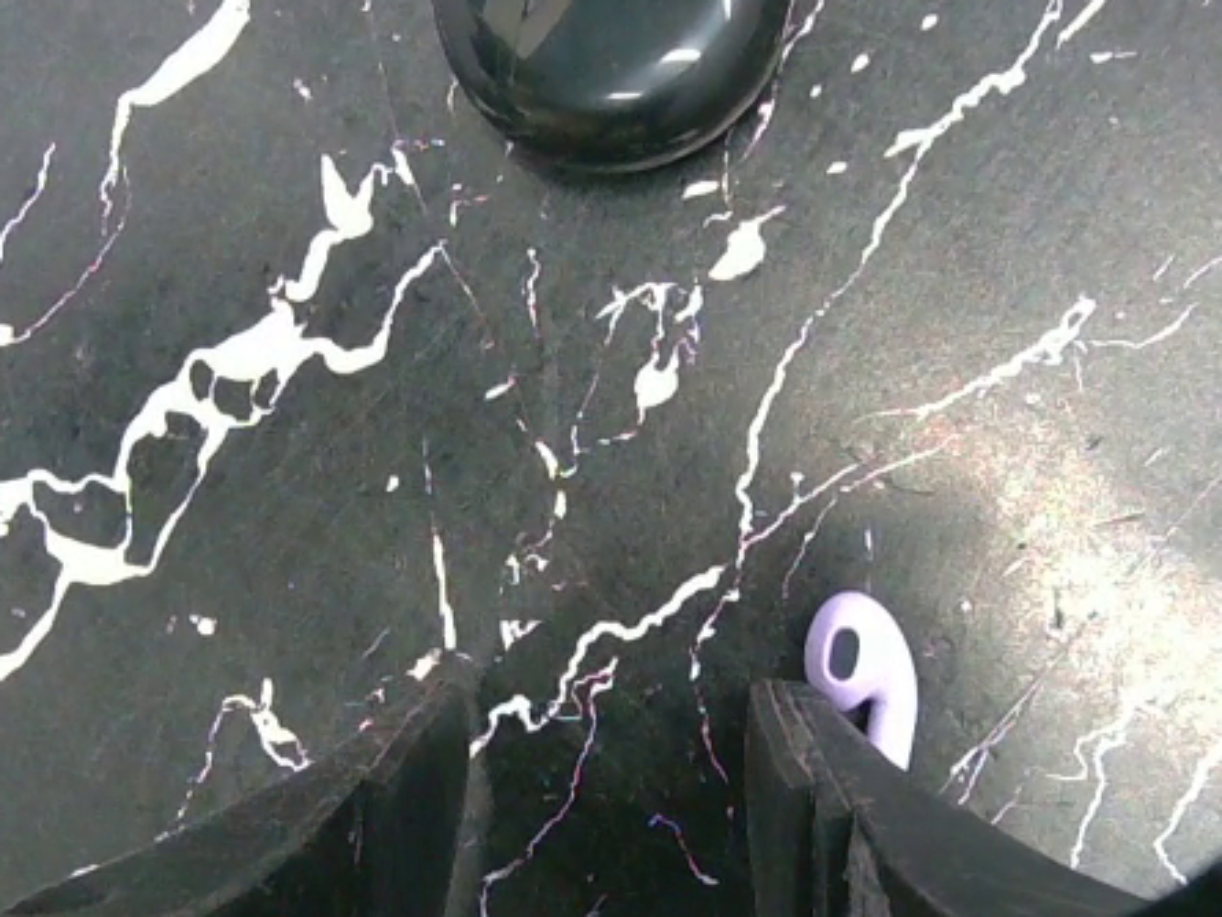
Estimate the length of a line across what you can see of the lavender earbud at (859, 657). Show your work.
Real size ~ 1.9 cm
Opposite edges: (816, 614), (915, 713)
Size in pixels = sqrt((915 - 816)**2 + (713 - 614)**2) = 140 px
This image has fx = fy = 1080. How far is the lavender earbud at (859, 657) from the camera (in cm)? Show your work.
Distance from the camera = focal length * real size / size in pixels = 1080 * 1.9 / 140 = 14.7 cm
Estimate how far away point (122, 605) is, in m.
0.175
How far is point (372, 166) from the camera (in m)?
0.165
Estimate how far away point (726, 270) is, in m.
0.155
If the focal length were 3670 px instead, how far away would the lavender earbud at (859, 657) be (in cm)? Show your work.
Distance from the camera = focal length * real size / size in pixels = 3670 * 1.9 / 140 = 49.8 cm
